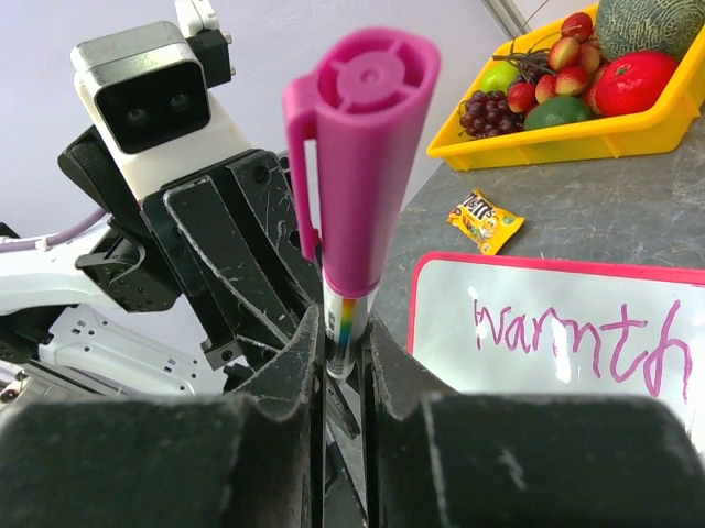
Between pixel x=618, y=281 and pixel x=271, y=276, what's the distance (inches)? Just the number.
6.0
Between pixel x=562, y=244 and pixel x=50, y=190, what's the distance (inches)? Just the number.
27.5
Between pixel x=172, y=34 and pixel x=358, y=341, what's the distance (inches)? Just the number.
5.5
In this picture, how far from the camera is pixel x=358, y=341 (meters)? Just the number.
0.119
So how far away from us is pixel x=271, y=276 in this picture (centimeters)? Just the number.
18.9
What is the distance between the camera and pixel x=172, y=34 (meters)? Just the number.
0.165
